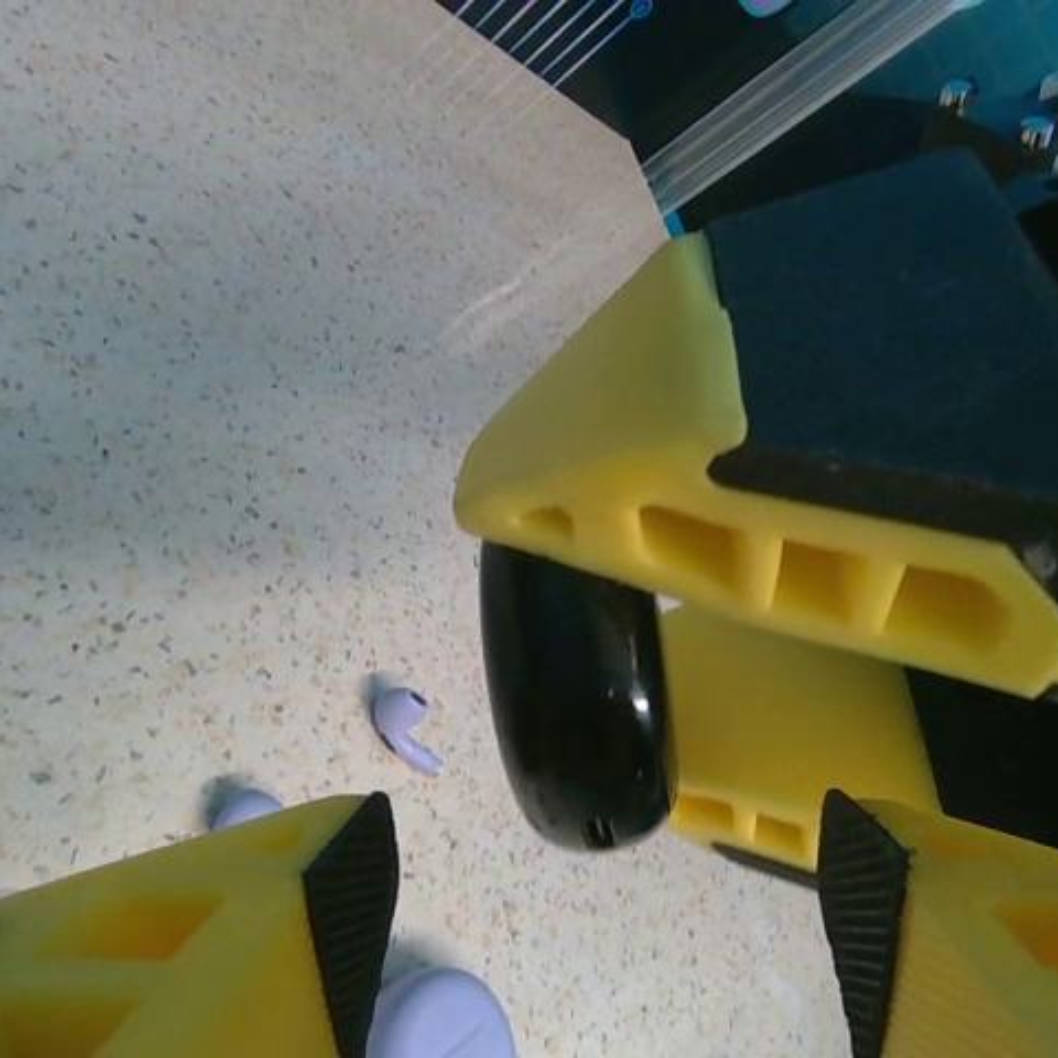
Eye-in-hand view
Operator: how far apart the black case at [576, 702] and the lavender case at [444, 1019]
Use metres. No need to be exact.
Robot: 0.17 m
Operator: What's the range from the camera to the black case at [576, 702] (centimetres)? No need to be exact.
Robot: 9 cm
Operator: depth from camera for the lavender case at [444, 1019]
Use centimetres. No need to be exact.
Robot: 22 cm
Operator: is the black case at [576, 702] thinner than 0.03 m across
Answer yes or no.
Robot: Yes
